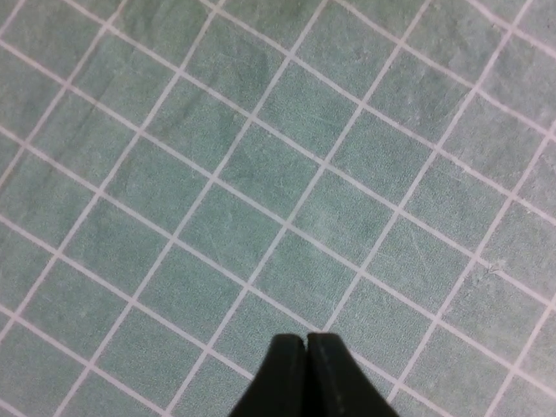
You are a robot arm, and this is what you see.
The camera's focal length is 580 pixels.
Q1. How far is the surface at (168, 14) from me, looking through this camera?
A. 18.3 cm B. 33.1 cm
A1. B

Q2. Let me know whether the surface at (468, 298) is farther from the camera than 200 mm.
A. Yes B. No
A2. A

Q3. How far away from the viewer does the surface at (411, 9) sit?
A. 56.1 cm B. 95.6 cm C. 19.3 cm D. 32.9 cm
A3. D

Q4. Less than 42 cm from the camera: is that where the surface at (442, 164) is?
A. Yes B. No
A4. A

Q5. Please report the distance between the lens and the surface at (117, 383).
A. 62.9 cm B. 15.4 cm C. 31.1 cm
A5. C

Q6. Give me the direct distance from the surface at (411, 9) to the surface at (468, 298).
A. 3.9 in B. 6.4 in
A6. B

